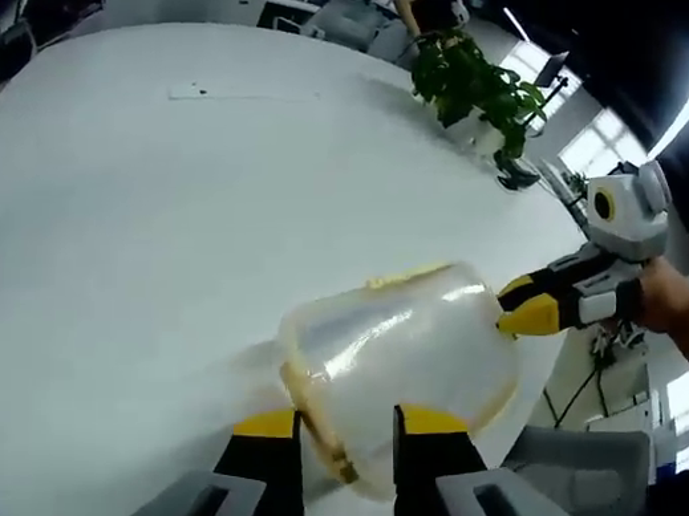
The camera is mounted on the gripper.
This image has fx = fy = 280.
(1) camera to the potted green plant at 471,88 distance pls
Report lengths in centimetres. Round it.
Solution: Its depth is about 49 centimetres.
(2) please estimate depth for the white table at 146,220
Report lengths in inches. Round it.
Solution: Approximately 7 inches.
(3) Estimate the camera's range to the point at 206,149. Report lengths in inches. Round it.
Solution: The camera is 10 inches from the point at 206,149.
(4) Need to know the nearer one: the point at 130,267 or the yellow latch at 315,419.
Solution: The yellow latch at 315,419 sits closer.
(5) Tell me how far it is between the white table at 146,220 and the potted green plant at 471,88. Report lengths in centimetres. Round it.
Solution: Close to 63 centimetres.
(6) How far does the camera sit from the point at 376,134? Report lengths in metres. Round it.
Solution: I'd say 0.45 metres.
